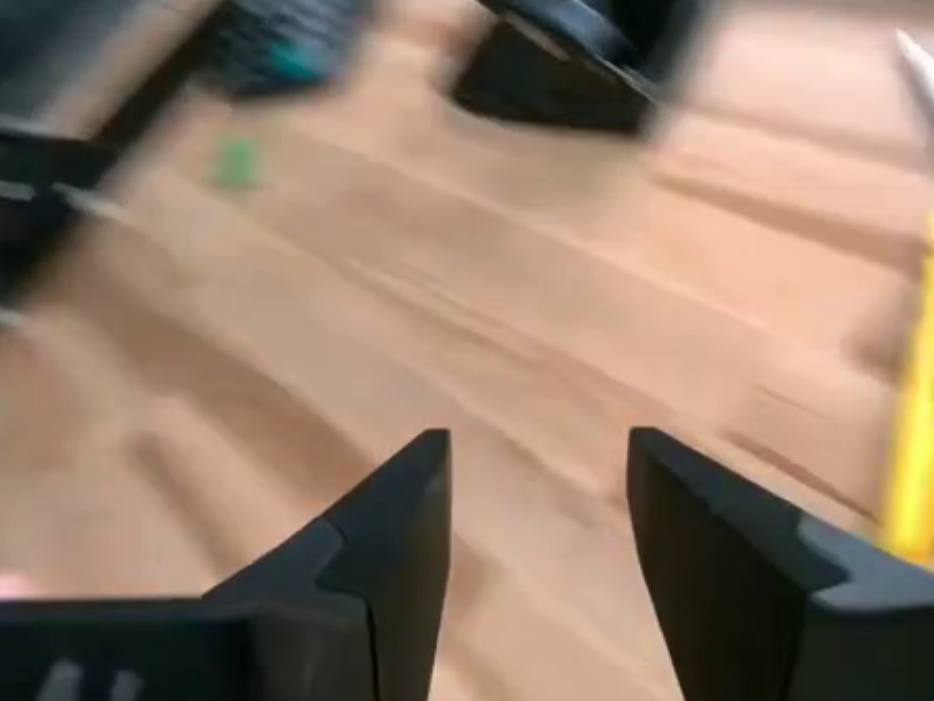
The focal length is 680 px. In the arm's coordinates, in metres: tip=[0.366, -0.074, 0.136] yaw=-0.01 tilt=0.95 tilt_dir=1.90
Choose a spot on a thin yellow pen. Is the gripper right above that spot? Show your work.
Thin yellow pen: pixel (922, 391)
Spot straight below the gripper: (710, 596)
Offset right in the picture ≈ 0.080 m
Offset up in the picture ≈ 0.061 m
Picture right, in the arm's axes = (cos(yaw), sin(yaw)) = (cos(-0.01), sin(-0.01)) = (1.000, -0.010)
Picture up, in the arm's axes = (-sin(yaw), cos(yaw)) = (0.010, 1.000)
Move = offset right × picture right + offset up × picture up = 0.080 × (1.000, -0.010) + 0.061 × (0.010, 1.000) = (0.081, 0.060) m
Target = tip + move = (0.366, -0.074) + (0.081, 0.060) = (0.447, -0.014) m
Distance to move = √(0.081² + 0.060²) = 0.101 m
Lined up (within 0.02 m)? 0.101 ≥ 0.02, so no
